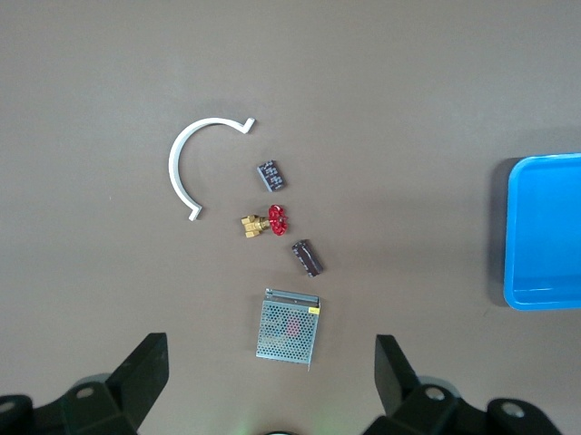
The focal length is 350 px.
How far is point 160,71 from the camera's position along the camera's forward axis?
1.891 ft

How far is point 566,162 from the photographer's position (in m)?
0.559

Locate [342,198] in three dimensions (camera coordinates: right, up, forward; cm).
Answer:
(8.5, 3.9, 60.7)

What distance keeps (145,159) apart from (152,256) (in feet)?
0.570

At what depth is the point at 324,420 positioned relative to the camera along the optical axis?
68.6cm

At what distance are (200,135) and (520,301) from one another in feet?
2.030

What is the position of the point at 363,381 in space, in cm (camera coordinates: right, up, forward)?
(13.4, -30.5, 66.8)

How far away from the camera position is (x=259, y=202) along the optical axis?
2.010ft

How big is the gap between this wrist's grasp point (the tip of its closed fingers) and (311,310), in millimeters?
452

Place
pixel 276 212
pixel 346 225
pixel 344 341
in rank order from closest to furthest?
pixel 276 212 < pixel 346 225 < pixel 344 341

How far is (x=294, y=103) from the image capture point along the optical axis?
22.83 inches

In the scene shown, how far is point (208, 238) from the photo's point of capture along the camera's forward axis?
0.627m

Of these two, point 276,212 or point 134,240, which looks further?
point 134,240

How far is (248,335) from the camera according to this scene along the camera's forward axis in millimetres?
659

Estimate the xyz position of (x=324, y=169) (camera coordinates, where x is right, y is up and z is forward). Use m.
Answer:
(0.053, 0.087, 0.599)

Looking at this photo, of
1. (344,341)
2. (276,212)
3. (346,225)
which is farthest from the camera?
(344,341)

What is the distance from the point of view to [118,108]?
589mm

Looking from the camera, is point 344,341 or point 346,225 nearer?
point 346,225

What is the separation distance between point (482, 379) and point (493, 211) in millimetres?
322

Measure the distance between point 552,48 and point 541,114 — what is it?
101 mm

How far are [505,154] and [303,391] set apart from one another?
560mm

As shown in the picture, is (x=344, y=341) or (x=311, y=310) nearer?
(x=311, y=310)

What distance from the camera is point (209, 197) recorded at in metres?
0.613

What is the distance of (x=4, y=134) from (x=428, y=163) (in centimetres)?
72.6

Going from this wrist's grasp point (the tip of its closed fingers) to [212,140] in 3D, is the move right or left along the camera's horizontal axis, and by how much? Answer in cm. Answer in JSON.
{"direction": "left", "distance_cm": 12.6}

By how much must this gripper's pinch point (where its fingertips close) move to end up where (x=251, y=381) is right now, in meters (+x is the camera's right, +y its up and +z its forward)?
(-0.071, -0.247, 0.512)

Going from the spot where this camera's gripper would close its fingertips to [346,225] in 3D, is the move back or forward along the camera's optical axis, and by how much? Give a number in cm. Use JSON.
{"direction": "forward", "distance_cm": 45.1}
